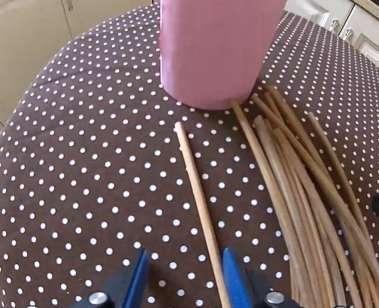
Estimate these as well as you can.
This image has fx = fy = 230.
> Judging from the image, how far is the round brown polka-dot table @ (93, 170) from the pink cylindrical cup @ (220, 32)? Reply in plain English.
About 11.9 cm apart.
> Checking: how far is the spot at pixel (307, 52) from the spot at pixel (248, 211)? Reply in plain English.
They're about 23.5 cm apart.
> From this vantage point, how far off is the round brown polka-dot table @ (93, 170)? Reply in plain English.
It's 14.7 cm away.
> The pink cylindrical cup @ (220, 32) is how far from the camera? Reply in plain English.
Somewhere near 11.8 cm.
